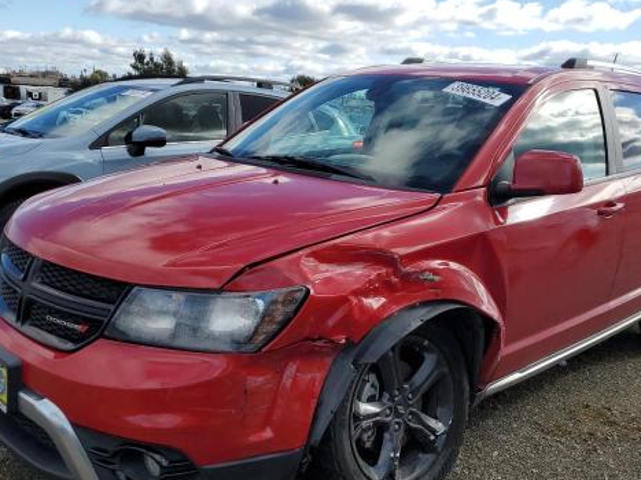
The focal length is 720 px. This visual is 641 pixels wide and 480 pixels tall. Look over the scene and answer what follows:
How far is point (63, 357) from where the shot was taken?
2208 mm

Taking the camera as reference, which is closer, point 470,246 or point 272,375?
point 272,375

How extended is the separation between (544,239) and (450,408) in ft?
2.79

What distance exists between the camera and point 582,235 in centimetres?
327

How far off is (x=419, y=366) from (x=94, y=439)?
1.16m

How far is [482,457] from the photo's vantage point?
3.09 meters

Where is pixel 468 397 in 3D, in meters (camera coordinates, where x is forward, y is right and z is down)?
(2.81, 0.59, 0.62)

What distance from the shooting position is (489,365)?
9.53 feet

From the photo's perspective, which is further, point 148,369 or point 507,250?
point 507,250

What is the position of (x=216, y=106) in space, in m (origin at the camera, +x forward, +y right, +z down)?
(6.23, -0.88, -1.13)

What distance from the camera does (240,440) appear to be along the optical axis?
211cm

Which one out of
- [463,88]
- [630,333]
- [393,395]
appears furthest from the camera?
[630,333]

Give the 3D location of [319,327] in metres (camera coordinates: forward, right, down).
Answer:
(2.18, 0.00, 0.26)

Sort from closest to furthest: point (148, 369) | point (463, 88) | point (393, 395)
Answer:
point (148, 369) → point (393, 395) → point (463, 88)

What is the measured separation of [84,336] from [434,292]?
3.79ft

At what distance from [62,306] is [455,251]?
4.46ft

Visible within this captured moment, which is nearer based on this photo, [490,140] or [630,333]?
[490,140]

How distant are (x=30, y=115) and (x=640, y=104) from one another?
4752mm

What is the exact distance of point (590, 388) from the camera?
393 cm

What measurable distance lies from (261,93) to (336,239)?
4.44 m

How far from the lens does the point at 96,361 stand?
2140 mm

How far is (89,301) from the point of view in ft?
7.36

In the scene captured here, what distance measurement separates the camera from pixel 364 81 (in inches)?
145
